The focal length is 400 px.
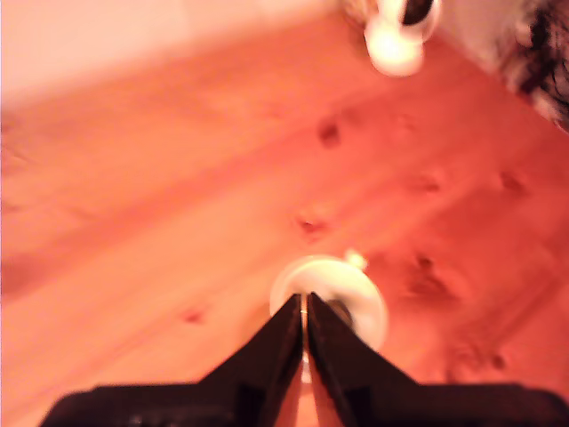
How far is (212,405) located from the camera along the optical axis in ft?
0.180

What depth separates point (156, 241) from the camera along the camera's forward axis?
0.395 meters

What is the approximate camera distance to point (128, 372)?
329mm

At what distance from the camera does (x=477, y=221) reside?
0.463 metres

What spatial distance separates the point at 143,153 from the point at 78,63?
130mm

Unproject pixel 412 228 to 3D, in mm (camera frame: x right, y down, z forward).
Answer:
(139, 12, 446)

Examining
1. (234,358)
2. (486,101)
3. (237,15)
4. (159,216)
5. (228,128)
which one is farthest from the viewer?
(486,101)

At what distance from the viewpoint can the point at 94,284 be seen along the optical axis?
1.195 feet

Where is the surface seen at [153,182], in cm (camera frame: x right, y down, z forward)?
(-14.4, -3.7, 43.2)

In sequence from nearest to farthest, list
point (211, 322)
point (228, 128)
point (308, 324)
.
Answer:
point (308, 324) < point (211, 322) < point (228, 128)

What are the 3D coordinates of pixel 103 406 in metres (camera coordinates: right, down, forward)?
(-0.025, 0.026, 0.056)

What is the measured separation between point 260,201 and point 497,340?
27.2 centimetres

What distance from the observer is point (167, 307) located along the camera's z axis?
36.2 centimetres

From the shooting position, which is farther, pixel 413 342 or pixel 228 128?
pixel 228 128

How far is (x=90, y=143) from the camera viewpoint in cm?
44.8

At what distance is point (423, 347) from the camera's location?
373 millimetres

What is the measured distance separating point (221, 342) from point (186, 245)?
0.102 m

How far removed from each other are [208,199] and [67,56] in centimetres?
22.5

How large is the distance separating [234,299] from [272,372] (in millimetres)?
300

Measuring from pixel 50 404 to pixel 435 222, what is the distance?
40.2 centimetres

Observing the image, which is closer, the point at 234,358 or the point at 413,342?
the point at 234,358

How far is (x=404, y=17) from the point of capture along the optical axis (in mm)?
543
